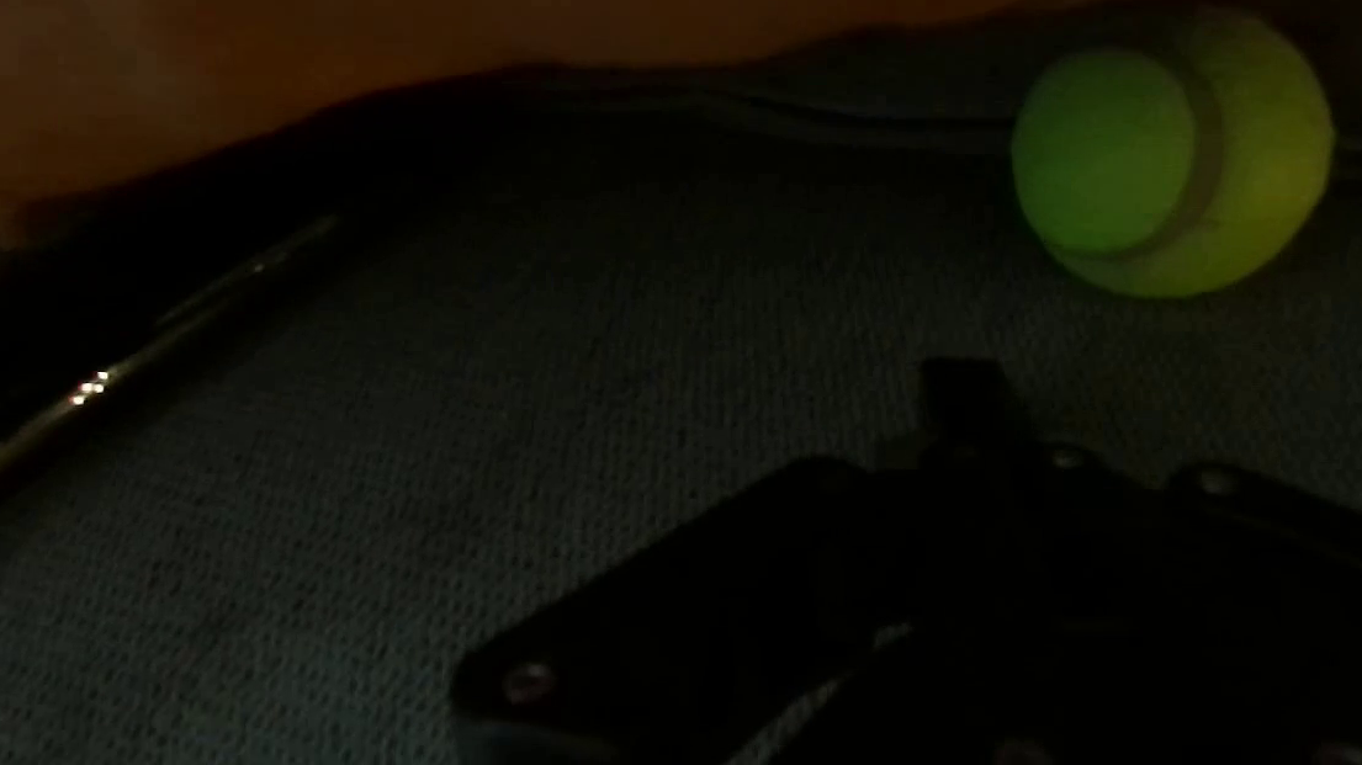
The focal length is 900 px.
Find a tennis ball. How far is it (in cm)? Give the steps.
Location: (1172, 155)
Edge pixels: (1134, 40), (1218, 287)
Apparent span = √((1218 − 1134)² + (287 − 40)²) = 261 px
Physical span ≈ 5.4 cm
Depth = focal length × physical span ÷ apparent span = 900 × 5.4 ÷ 261 = 18.6 cm
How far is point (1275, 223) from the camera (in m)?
0.179
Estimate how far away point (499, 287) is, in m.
0.232
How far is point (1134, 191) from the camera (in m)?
0.180
